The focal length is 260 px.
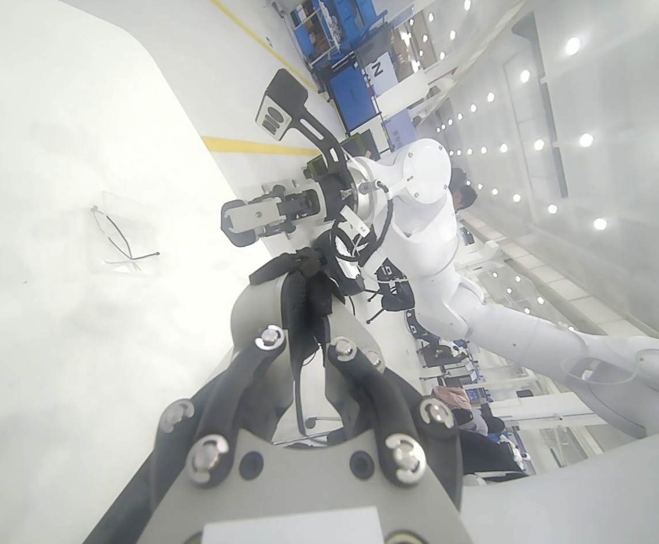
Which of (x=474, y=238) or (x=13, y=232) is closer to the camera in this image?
(x=13, y=232)

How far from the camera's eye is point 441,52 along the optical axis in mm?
5893

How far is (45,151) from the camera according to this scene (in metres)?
0.301

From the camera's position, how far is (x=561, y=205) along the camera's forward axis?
5110 millimetres

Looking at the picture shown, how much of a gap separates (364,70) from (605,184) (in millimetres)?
4618

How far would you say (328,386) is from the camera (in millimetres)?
94

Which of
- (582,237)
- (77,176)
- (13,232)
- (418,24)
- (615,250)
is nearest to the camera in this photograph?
(13,232)

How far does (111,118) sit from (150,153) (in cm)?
6.5

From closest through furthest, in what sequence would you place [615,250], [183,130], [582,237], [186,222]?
[186,222] < [183,130] < [615,250] < [582,237]

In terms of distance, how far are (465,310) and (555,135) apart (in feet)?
20.151

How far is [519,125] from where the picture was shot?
5.386 meters

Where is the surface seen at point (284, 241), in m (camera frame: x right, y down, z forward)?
(-0.391, -0.253, 2.166)

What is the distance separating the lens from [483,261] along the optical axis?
247.10 inches

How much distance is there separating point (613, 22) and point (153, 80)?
5.803 m

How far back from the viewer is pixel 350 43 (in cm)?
492.4

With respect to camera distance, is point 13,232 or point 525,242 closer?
point 13,232

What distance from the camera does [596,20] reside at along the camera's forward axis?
384.0 cm

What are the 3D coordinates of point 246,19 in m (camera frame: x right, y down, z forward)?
(-1.016, -3.037, 3.187)

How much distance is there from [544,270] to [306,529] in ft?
23.577

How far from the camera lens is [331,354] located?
0.300 ft

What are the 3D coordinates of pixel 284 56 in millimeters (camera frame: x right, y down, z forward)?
(-716, -3343, 4132)

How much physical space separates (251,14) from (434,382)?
19.826 ft

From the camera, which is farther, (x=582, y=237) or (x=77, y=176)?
(x=582, y=237)
